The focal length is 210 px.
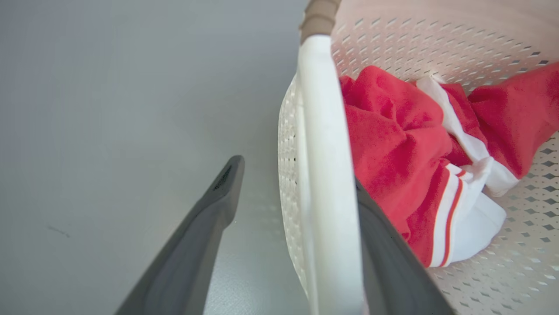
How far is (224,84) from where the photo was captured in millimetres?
207

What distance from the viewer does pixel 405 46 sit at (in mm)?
163

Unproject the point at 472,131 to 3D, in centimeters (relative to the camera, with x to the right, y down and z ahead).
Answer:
(17.8, -1.8, 18.9)

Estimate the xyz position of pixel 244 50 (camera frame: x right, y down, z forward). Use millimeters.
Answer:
(-34, -100, 212)

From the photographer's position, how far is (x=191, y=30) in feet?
0.691

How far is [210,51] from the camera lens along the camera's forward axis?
21.1 cm

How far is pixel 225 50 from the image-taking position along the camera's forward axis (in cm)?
21.1

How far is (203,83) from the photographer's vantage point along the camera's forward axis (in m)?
0.207

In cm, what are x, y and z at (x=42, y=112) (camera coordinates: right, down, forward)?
(-19.8, -3.2, 16.6)

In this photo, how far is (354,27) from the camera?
139 millimetres

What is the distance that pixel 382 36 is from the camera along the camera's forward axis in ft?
0.499

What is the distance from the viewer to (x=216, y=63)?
21.0cm
